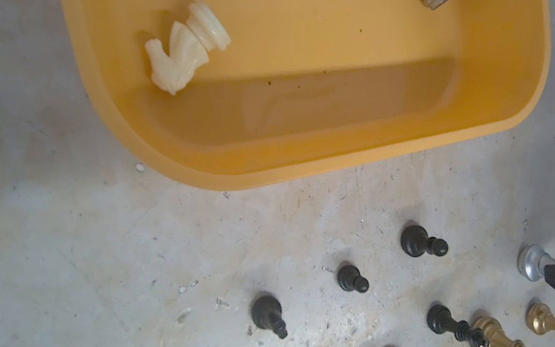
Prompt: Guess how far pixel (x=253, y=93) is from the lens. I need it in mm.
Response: Roughly 203 millimetres

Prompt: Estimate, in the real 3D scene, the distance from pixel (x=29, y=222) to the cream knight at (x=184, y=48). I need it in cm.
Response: Roughly 10.2 centimetres

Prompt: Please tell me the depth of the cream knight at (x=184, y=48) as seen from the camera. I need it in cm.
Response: Roughly 17.8 centimetres

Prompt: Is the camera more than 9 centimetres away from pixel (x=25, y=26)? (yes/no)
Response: Yes

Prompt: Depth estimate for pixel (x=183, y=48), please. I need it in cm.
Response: Roughly 17.8 centimetres

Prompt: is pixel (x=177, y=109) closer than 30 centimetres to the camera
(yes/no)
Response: Yes

